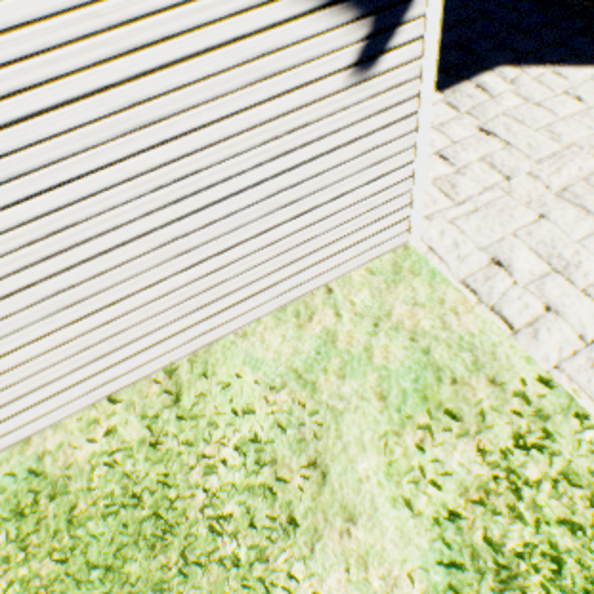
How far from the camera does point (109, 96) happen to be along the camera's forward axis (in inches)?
128

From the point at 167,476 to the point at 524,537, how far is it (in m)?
2.42

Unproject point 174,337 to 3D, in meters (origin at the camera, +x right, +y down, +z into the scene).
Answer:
(-1.02, 0.30, 5.07)

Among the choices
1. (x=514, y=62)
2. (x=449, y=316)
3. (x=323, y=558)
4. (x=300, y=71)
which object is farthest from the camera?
(x=514, y=62)

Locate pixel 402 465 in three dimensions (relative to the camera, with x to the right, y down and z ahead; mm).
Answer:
(713, 1134, 4709)

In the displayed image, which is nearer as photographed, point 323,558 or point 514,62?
point 323,558

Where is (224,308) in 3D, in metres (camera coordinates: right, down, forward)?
(-0.62, 0.07, 5.16)

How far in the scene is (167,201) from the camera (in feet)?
13.2

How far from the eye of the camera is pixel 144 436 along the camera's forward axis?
4.93 m

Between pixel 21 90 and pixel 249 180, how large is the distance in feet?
5.72

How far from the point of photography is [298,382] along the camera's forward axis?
5137mm

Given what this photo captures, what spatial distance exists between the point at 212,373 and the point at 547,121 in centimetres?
470

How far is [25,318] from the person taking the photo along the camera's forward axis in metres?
4.08

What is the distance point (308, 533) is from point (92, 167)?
2.81 metres

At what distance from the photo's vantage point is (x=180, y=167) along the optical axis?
3.88 metres

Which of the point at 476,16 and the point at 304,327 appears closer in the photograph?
the point at 304,327

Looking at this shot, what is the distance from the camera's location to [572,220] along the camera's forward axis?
6.00 meters

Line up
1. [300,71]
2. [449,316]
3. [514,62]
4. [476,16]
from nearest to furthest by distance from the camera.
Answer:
[300,71] → [449,316] → [514,62] → [476,16]

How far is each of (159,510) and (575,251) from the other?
13.6 feet

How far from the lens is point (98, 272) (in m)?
4.14

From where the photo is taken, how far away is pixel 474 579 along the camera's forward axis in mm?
4274

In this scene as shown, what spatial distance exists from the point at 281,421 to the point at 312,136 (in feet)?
7.01

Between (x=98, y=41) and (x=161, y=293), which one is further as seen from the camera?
(x=161, y=293)
